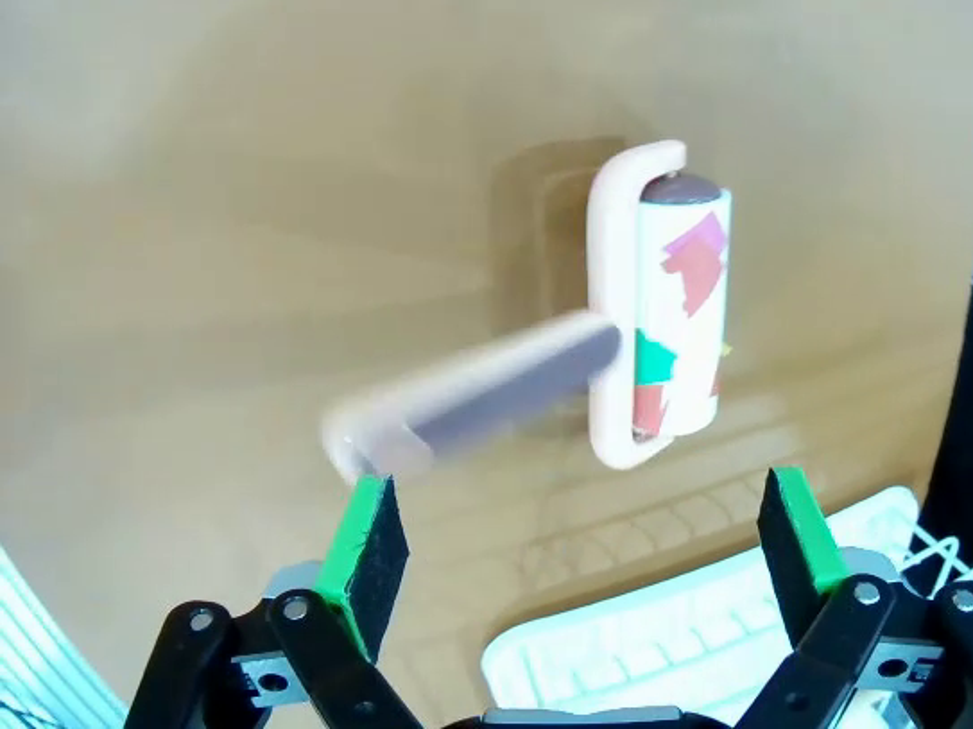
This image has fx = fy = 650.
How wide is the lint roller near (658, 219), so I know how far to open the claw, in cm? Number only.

5

